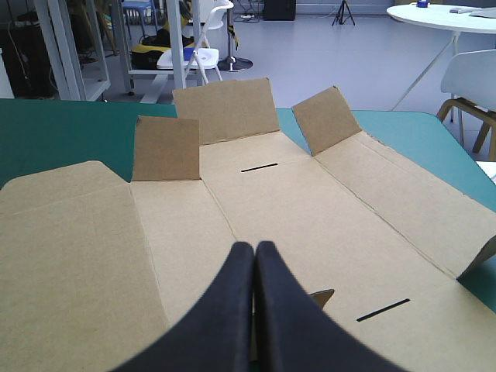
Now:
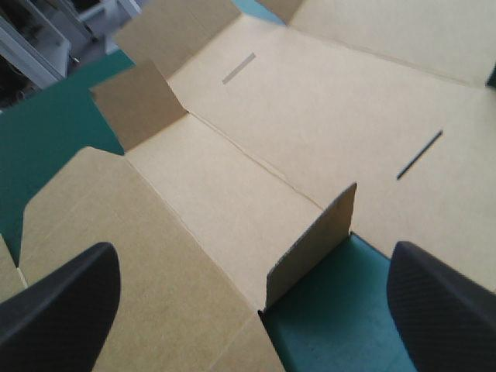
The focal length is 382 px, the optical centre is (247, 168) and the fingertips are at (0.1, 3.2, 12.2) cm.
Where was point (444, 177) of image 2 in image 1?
[397, 337]
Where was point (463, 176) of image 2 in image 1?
[413, 343]
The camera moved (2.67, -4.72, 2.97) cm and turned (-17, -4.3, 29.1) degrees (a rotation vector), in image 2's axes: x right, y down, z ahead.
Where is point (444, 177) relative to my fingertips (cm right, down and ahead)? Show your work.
Match in image 1: (397, 337)
Lens distortion: small
With the camera's turn undone = (397, 337) rotated by (17, 4.3, -29.1) degrees = (457, 125)
Disparity in y = 125 - 177 = -52 px
Pixels from centre = 125 - 168 = -43 px
Depth = (focal length · move down - pixels from centre · move ahead) / disparity = (382 · (-4.72) - (-43) · 2.97) / (-52) = (-1803.04 - (-127.71)) / (-52) = -1675.33 / (-52) = 32.2 cm
Right of the camera ≈ 16.5 cm
Down from the camera ≈ 0.8 cm
Offset = (right, down, depth) - fingertips = (16.5, 0.8, 32.2) - (0.1, 3.2, 12.2) = (16.4, -2.4, 20.0) cm
Would the fingertips close on that exact spot? no
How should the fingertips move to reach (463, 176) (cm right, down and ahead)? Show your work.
Match in image 1: (413, 343)
Lens distortion: small
With the camera's turn undone = (413, 343) rotated by (17, 4.3, -29.1) degrees = (474, 123)
Disparity in y = 123 - 176 = -53 px
Pixels from centre = 123 - 168 = -45 px
Depth = (focal length · move down - pixels from centre · move ahead) / disparity = (382 · (-4.72) - (-45) · 2.97) / (-53) = (-1803.04 - (-133.65)) / (-53) = -1669.39 / (-53) = 31.5 cm
Right of the camera = (x - centre x) · depth / focal length = (463 - 247) · 31.5 / 382 = 17.8 cm
Down from the camera = (y - centre y) · depth / focal length = (176 - 168) · 31.5 / 382 = 0.7 cm
Offset = (right, down, depth) - fingertips = (17.8, 0.7, 31.5) - (0.1, 3.2, 12.2) = (17.7, -2.5, 19.3) cm
Would the fingertips close on that exact spot? no
